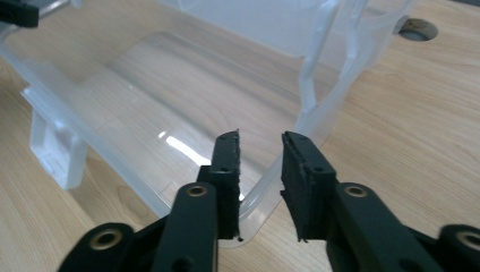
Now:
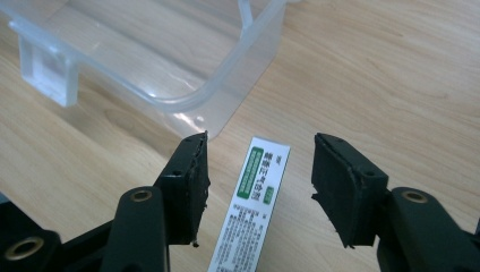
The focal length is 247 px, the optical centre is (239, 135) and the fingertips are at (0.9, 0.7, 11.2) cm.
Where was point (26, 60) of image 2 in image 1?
[39, 129]
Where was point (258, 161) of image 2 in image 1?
out of view
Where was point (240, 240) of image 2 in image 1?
out of view
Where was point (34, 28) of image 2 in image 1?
[47, 98]
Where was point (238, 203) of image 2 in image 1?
out of view
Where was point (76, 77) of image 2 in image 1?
[83, 155]
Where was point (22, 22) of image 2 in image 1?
[39, 89]
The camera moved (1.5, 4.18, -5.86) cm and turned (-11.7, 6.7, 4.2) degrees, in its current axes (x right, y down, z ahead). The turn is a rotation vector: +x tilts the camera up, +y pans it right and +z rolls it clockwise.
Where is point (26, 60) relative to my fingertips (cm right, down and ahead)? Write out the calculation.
In image 1: (39, 129)
Lens distortion: small
Without the rotation = (39, 129) rotated by (11.7, -6.7, -4.2) degrees = (-21, 92)
Shift in x = -21 - 26 = -47 px
Pixels from centre = -21 - 239 = -260 px
Depth = (focal length * move right - pixels from centre * move ahead) / shift = (247 * 1.5 - (-260) * (-5.86)) / (-47) = (370.5 - 1523.6) / (-47) = -1153.1 / (-47) = 24.5 cm
Right of the camera: about -21.3 cm
Down from the camera: about -7.5 cm
Offset = (right, down, depth) - fingertips = (-21.3, -7.5, 24.5) - (0.9, 0.7, 11.2) = (-22.2, -8.2, 13.3) cm
Between the fingers? no
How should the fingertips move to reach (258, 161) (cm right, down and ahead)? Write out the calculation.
In image 1: out of view, so can't triangulate
Estimated depth: about 16.6 cm
Right of the camera = (x - centre x) * depth / focal length = (258 - 239) * 16.6 / 247 = 1.3 cm
Down from the camera = (y - centre y) * depth / focal length = (161 - 135) * 16.6 / 247 = 1.7 cm
Offset = (right, down, depth) - fingertips = (1.3, 1.7, 16.6) - (0.9, 0.7, 11.2) = (0.4, 1.0, 5.4) cm
Between the fingers? no
